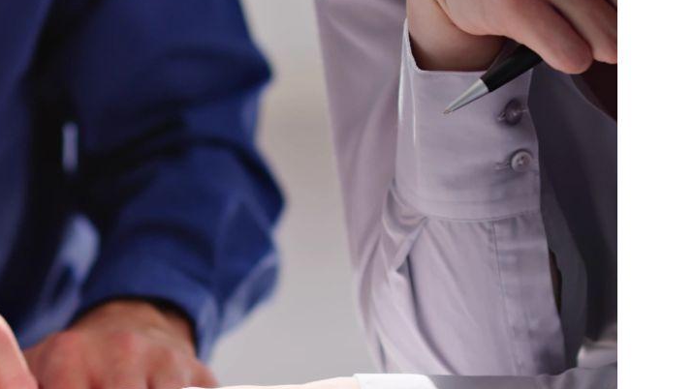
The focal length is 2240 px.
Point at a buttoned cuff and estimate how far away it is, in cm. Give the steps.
Location: (463, 146)
Endpoints: (402, 30), (520, 213)
Size in the image = √((520 − 402)² + (213 − 30)²) = 218 px
Real size ≈ 10.4 cm
Distance = focal length × real size ÷ size in the image = 2240 × 10.4 ÷ 218 = 106.9 cm
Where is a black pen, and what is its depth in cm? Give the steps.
Location: (498, 74)
Endpoints: (445, 112), (530, 48)
Size in the image = √((530 − 445)² + (112 − 48)²) = 106 px
Real size ≈ 4.9 cm
Distance = focal length × real size ÷ size in the image = 2240 × 4.9 ÷ 106 = 103.5 cm
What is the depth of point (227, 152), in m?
1.370
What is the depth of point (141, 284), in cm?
125.6
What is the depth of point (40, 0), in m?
1.292
